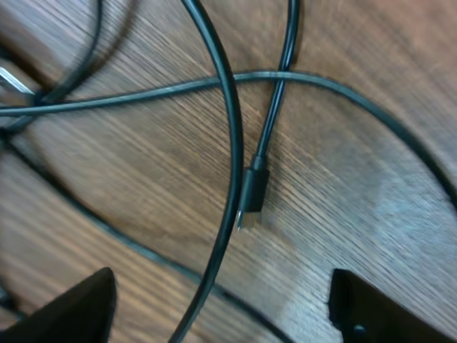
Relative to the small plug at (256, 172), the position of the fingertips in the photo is lower.
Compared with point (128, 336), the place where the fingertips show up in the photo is higher.
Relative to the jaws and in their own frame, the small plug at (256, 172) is 1.0 cm right, 2.4 cm up and 2.9 cm forward.
